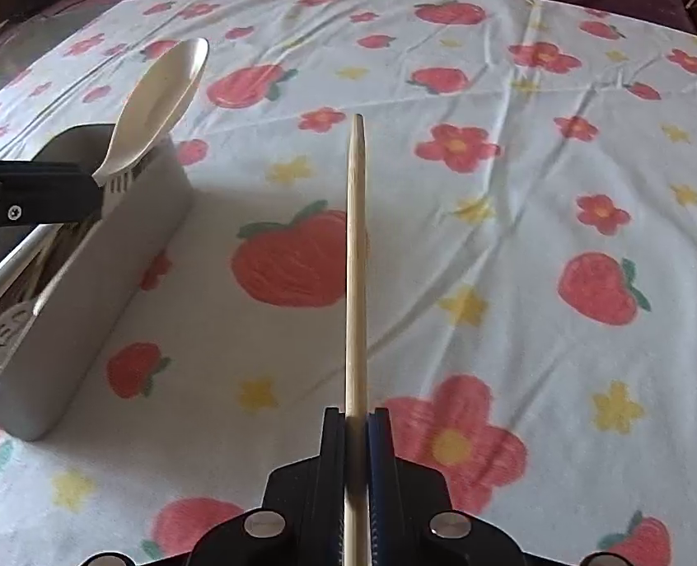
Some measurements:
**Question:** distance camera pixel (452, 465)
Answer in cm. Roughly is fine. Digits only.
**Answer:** 20

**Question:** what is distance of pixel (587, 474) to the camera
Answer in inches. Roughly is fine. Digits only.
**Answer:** 8

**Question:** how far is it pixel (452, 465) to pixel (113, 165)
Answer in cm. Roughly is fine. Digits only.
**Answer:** 19

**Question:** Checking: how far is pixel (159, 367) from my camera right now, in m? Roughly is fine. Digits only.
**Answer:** 0.25

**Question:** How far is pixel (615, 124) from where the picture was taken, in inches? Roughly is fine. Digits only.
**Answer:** 14

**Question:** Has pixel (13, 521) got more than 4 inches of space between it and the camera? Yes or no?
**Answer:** yes

